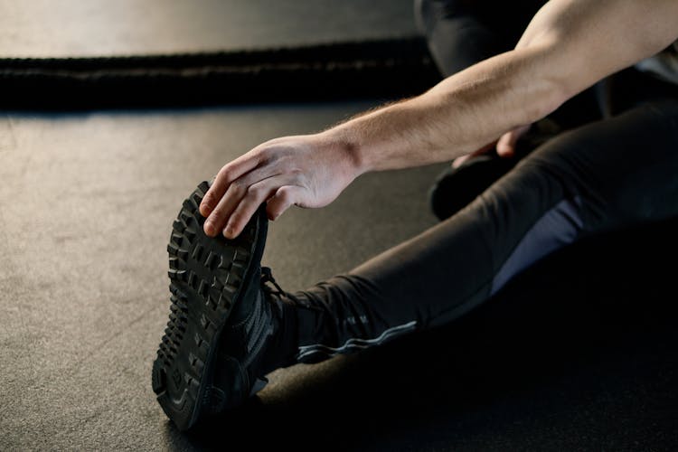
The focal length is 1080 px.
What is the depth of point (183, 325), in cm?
127.4
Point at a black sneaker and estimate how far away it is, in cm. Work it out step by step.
Pixel: (211, 317)
Edge pixels: (192, 426), (208, 185)
Apparent size = √((208 - 192)² + (426 - 185)²) = 242 px
True size ≈ 28.0 cm
Distance from the camera = focal length × true size / apparent size = 1080 × 28.0 / 242 = 125.0 cm
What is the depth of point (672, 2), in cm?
136.3
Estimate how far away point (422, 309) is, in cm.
137.0
